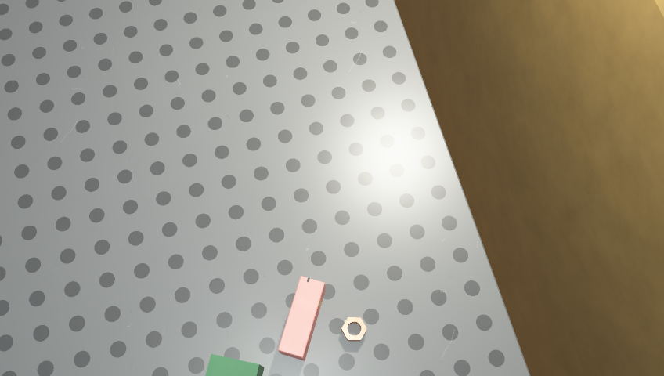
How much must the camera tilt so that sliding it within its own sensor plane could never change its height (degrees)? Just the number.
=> 19
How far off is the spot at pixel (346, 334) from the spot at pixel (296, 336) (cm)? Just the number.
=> 7
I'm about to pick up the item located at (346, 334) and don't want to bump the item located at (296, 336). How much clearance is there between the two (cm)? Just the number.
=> 3
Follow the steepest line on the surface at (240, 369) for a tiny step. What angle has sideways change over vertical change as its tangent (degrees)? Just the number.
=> 90
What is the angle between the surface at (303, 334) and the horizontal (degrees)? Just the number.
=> 0
